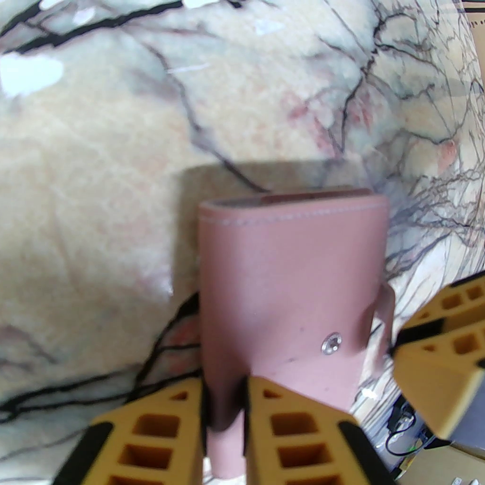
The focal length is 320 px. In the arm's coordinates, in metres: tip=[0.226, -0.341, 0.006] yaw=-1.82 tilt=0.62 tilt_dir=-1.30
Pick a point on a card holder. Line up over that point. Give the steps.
Card holder: pixel (282, 284)
Spot straight below the gripper: (209, 378)
Offset right in the picture ≈ 0.014 m
Offset up in the picture ≈ 0.034 m
Picture right, in the arm's axes = (cos(yaw), sin(yaw)) = (cos(-1.82), sin(-1.82)) = (-0.247, -0.969)
Picture up, in the arm's axes = (-sin(yaw), cos(yaw)) = (0.969, -0.247)
Move = offset right × picture right + offset up × picture up = 0.014 × (-0.247, -0.969) + 0.034 × (0.969, -0.247) = (0.029, -0.022) m
New position = tip + move = (0.226, -0.341) + (0.029, -0.022) = (0.255, -0.363) m
Distance to move = √(0.029² + (-0.022)²) = 0.036 m
Lined up to begin with (within 0.02 m)? 0.036 ≥ 0.02, so no
